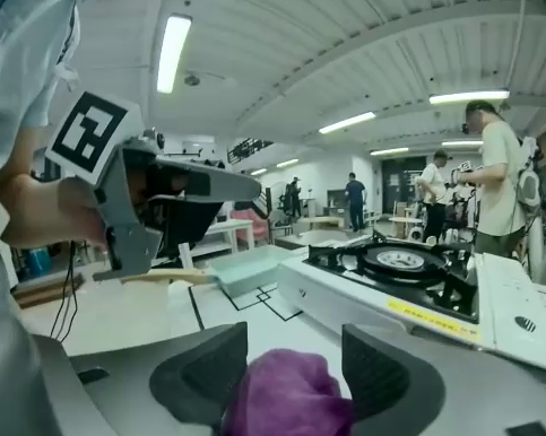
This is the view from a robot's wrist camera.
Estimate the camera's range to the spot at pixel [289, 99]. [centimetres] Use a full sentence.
The depth of the spot at pixel [289, 99] is 309.3 centimetres.
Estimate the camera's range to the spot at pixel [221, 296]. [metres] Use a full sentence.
From the viewpoint of this photo, the spot at pixel [221, 296] is 0.326 metres away.
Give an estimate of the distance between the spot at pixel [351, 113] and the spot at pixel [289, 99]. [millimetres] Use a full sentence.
The segment joining the spot at pixel [351, 113] and the spot at pixel [289, 99] has a length of 1489 millimetres.
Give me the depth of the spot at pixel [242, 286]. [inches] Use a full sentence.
Relative to the camera, the spot at pixel [242, 286] sits at a depth of 12.9 inches.
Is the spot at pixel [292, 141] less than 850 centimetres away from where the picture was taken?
Yes
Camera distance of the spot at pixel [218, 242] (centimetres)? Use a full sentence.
The spot at pixel [218, 242] has a depth from the camera of 379.8 centimetres.
